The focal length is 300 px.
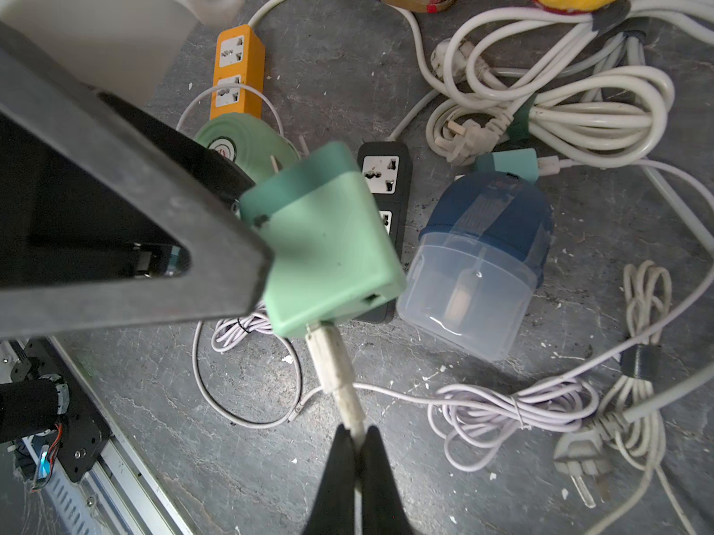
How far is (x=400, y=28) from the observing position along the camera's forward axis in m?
0.327

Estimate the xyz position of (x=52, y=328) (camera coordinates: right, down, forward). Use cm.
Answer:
(-6.9, 1.3, 6.9)

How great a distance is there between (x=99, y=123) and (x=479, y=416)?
259 millimetres

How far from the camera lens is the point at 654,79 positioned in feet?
0.686

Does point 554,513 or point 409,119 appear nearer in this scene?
point 554,513

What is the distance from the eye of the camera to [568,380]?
227 millimetres

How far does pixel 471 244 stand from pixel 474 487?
19.3 cm

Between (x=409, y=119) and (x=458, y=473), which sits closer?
(x=458, y=473)

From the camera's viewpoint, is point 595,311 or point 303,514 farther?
point 303,514

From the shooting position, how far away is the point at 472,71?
0.777 feet

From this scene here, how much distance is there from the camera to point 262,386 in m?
0.318

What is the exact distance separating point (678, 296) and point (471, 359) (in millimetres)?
159

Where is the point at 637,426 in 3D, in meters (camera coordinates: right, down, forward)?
(0.196, 0.104, 0.205)

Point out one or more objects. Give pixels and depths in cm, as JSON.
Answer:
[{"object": "green adapter", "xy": [326, 237], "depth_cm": 7.9}]

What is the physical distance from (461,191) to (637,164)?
163 millimetres

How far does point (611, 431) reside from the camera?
0.668ft

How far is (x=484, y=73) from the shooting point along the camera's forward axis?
0.258 meters

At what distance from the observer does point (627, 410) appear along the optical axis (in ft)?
0.679
